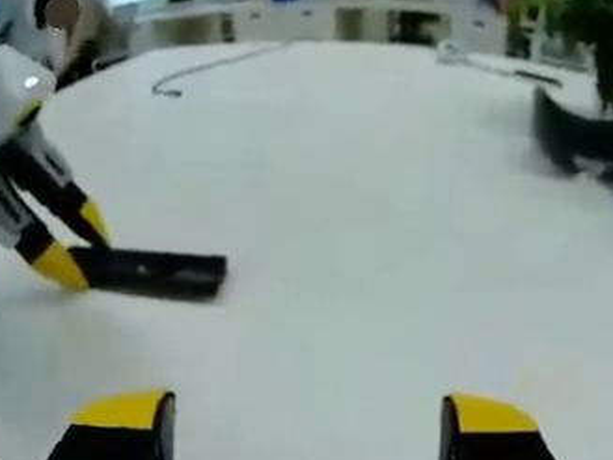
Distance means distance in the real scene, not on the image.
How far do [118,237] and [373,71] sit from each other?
615mm

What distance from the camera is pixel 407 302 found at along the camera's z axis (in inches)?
10.32

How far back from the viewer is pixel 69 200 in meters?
0.273

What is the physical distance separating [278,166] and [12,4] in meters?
3.627

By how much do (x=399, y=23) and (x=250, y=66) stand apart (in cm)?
248.8

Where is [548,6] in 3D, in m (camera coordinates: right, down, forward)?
(0.346, -0.309, 0.415)

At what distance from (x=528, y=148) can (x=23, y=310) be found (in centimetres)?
58.0

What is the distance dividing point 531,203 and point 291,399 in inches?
11.72

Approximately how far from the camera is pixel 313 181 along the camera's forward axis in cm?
39.6

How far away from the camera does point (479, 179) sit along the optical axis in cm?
39.1

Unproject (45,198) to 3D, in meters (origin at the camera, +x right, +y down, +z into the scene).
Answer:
(-0.207, -0.022, 0.265)

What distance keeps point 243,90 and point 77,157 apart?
1.043 feet

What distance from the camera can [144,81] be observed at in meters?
0.795

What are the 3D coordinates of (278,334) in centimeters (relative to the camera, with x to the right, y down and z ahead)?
(-1.8, 6.6, 24.5)

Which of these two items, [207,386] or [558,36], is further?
[558,36]

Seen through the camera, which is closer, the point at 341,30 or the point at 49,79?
the point at 49,79

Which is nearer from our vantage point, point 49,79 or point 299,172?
point 49,79

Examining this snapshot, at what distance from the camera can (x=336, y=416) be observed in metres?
0.197

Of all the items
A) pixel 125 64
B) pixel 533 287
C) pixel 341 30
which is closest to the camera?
pixel 533 287

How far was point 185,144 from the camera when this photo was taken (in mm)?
489

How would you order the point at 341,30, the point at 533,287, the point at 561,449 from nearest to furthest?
the point at 561,449
the point at 533,287
the point at 341,30

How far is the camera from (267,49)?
993 millimetres

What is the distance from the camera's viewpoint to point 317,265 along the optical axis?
296mm
